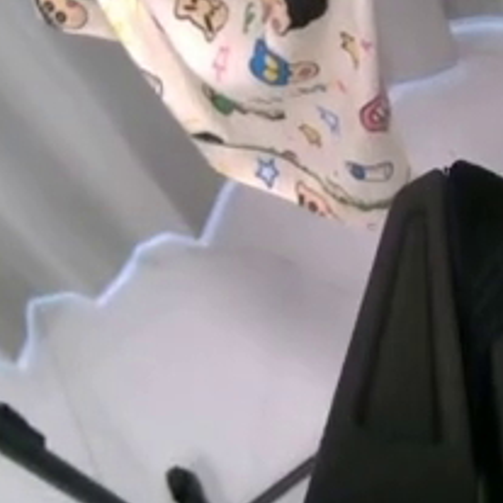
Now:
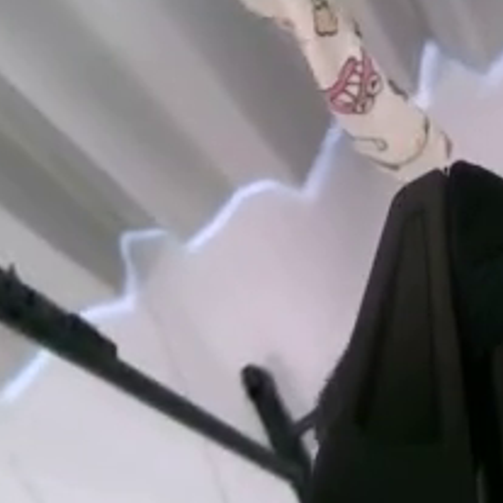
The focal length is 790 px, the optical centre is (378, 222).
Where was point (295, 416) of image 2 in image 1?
out of view
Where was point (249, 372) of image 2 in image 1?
[174, 475]
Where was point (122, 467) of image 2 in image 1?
out of view
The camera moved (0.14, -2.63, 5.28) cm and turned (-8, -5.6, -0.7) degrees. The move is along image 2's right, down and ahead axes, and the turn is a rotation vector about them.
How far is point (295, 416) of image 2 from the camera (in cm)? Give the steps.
In image 1: out of view, so can't triangulate
Depth ~ 114.3 cm
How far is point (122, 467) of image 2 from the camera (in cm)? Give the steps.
In image 1: out of view, so can't triangulate
Depth ~ 117.6 cm
